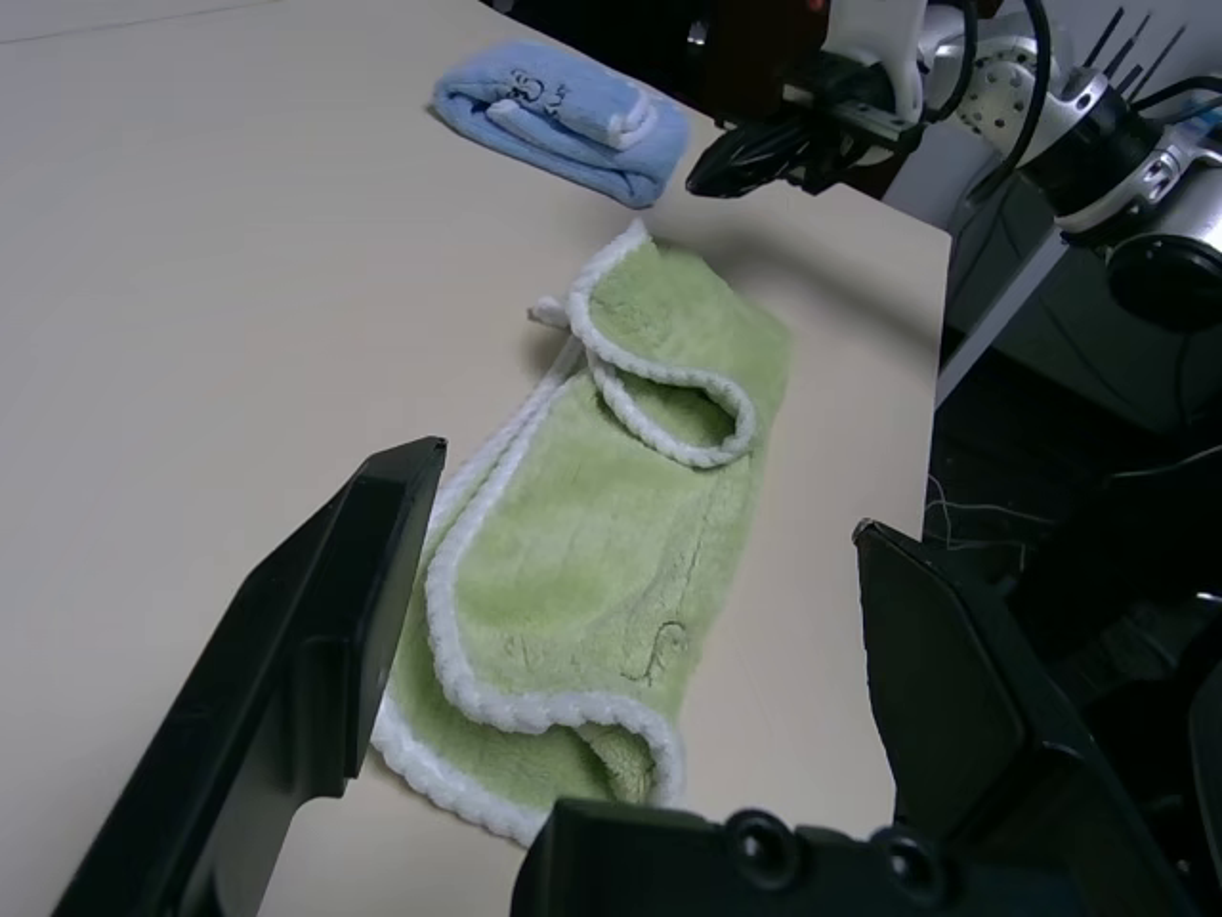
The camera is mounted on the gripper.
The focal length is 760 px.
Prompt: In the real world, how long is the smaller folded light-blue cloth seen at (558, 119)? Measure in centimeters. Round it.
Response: 16 cm

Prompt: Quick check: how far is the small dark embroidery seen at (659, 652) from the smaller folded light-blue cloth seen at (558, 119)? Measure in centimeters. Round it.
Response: 39 cm

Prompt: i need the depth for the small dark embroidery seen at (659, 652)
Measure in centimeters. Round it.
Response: 24 cm

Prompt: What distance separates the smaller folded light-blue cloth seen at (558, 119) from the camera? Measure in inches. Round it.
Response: 20 in

